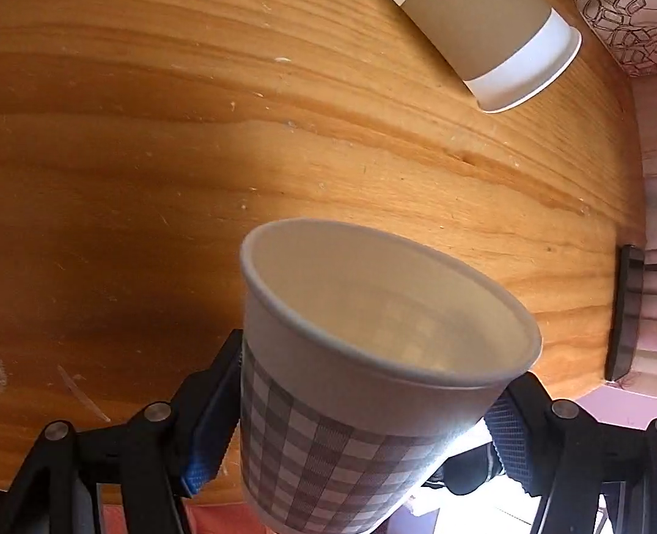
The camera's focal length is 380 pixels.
Is the grey-checked paper cup at pixel (357, 380) farther from the camera than the wooden table at pixel (112, 106)? (Y/N)
N
Does the point at (323, 469) appear closer to the camera than the point at (622, 198) in this picture? (Y/N)
Y
Please determine how far apart the point at (321, 422) and the wooden table at pixel (112, 106) are. Use millimeters.
Roughly 118 mm in a straight line.
